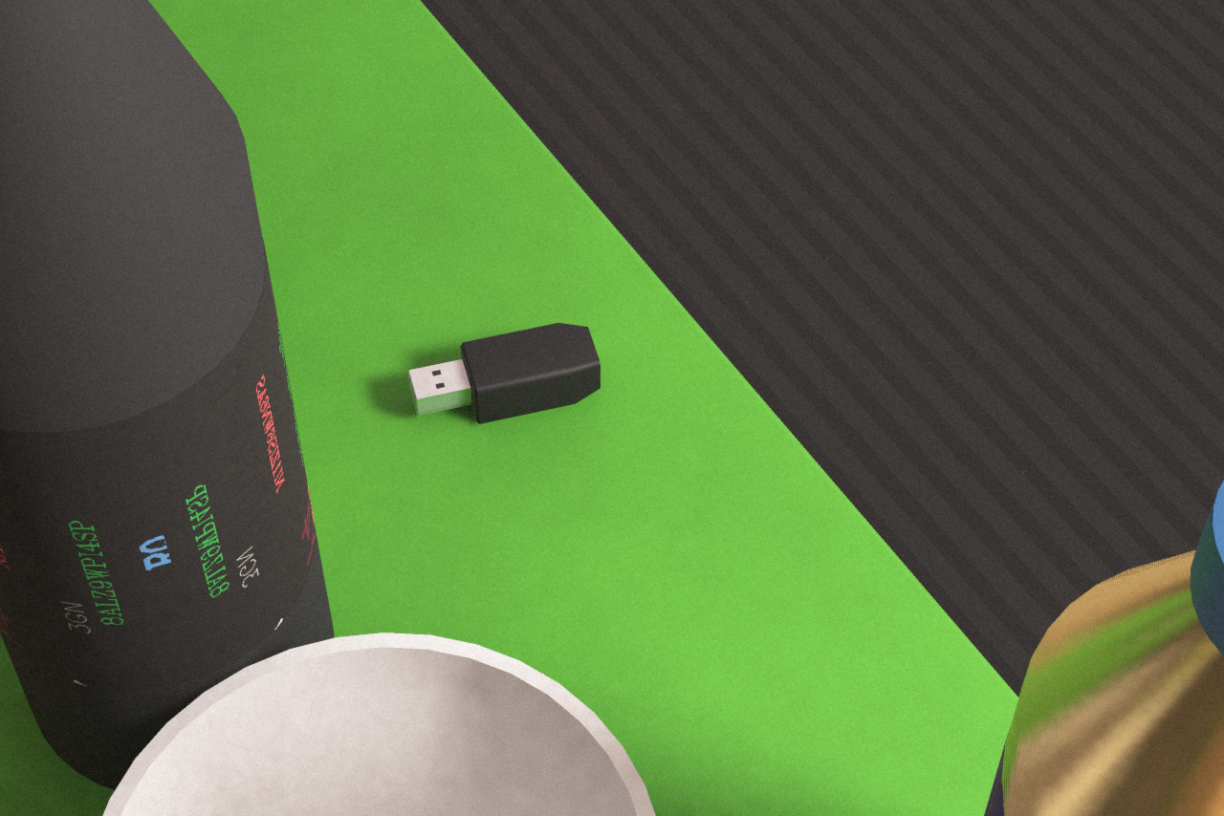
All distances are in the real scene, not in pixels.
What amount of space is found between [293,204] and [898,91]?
1.138 meters

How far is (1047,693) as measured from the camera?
30.1 cm

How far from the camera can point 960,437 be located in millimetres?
1416

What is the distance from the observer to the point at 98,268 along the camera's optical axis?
0.311m

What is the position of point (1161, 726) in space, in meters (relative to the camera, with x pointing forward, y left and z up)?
(0.280, -0.069, -0.040)

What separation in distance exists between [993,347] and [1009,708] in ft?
3.426

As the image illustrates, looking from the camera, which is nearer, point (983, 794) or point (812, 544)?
point (983, 794)

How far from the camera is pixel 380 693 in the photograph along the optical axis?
408 mm

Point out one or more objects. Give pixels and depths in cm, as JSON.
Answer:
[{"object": "plug", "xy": [512, 374], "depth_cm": 46.9}]

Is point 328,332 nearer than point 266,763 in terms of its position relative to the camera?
No

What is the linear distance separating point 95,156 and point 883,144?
1.303 meters

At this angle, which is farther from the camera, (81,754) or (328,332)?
(328,332)

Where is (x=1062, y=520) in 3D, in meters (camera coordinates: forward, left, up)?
(1.377, -0.277, -0.069)

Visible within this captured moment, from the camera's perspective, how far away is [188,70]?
32.1cm

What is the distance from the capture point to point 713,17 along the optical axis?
165.0 cm

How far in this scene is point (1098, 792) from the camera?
0.945 ft

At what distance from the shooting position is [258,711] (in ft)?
1.318

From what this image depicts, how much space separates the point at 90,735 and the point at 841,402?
1.055 m
